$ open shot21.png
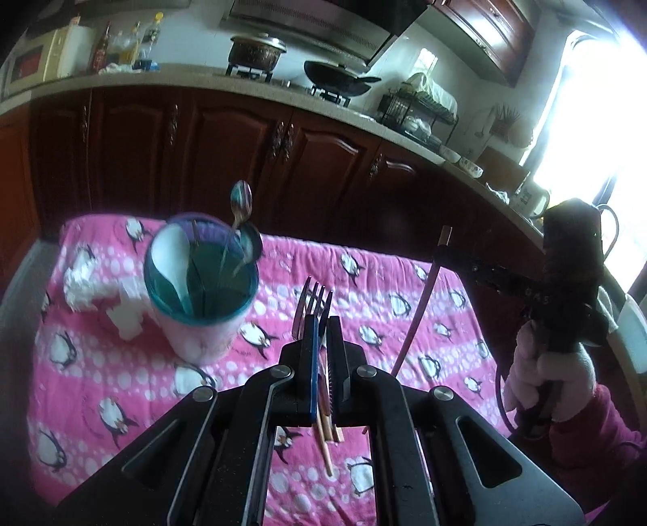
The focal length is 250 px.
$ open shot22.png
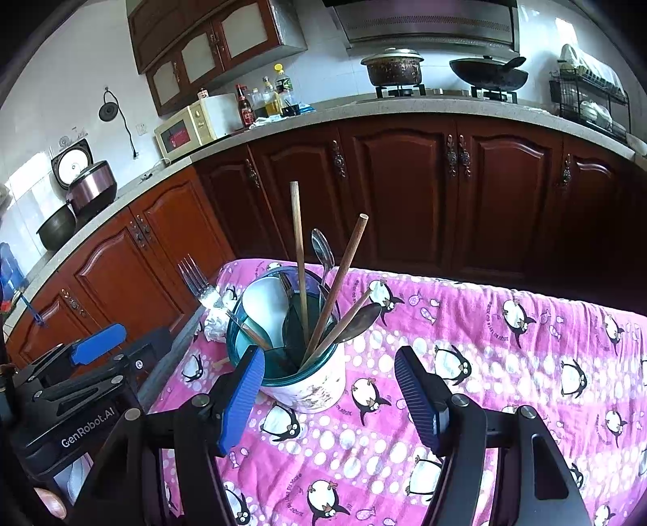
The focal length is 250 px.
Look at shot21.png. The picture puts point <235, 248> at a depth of 10.6 inches.
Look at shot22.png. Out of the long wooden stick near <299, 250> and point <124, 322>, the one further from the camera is point <124, 322>.
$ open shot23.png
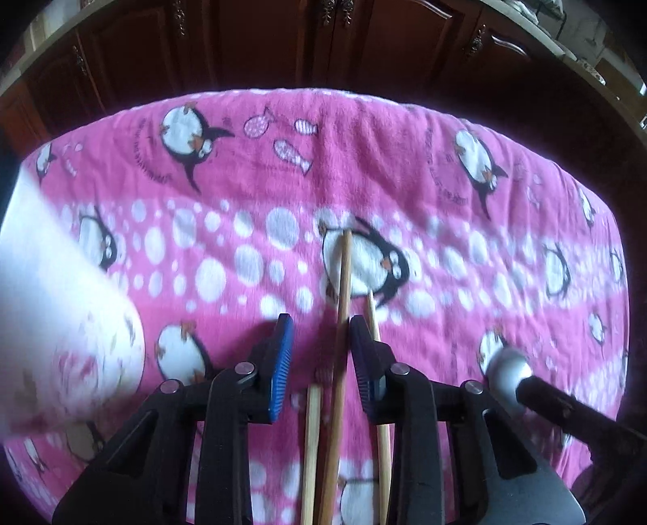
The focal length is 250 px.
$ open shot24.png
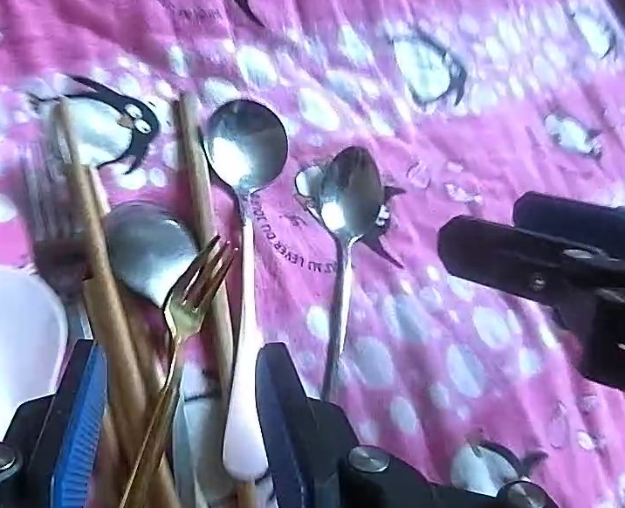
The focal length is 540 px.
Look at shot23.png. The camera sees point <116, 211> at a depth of 5.1 inches.
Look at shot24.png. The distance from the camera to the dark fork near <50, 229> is 7.7 inches.
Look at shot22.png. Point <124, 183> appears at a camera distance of 42.4 inches.
